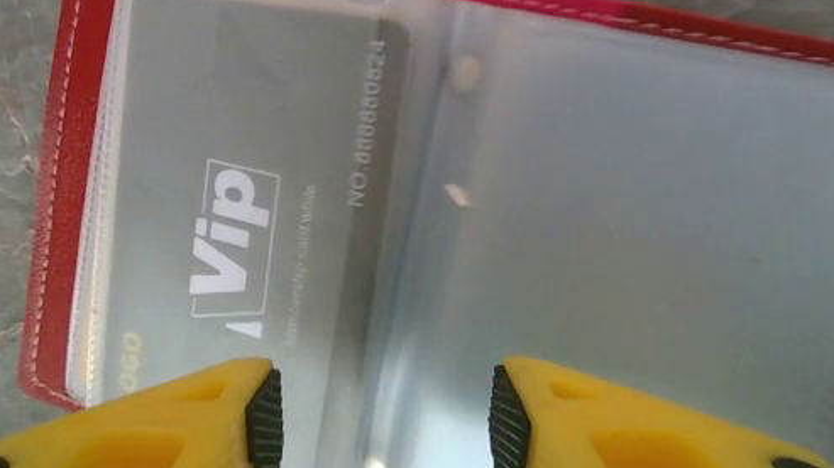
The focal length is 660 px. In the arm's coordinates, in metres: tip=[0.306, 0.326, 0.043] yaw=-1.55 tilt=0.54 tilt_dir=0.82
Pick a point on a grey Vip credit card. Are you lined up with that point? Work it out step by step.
Grey Vip credit card: at (241, 230)
Where the gripper would land: (421, 349)
Offset right in the picture ~ -0.033 m
Offset up in the picture ~ 0.017 m
Picture right, in the arm's axes = (cos(yaw), sin(yaw)) = (cos(-1.55), sin(-1.55)) = (0.021, -1.000)
Picture up, in the arm's axes = (-sin(yaw), cos(yaw)) = (1.000, 0.021)
Move = offset right * picture right + offset up * picture up = -0.033 * (0.021, -1.000) + 0.017 * (1.000, 0.021) = (0.016, 0.033) m
New position = tip + move = (0.306, 0.326) + (0.016, 0.033) = (0.322, 0.359) m
Length of the move = sqrt(0.016**2 + 0.033**2) = 0.037 m
Lined up (within 0.02 m)? 0.037 >= 0.02, so no
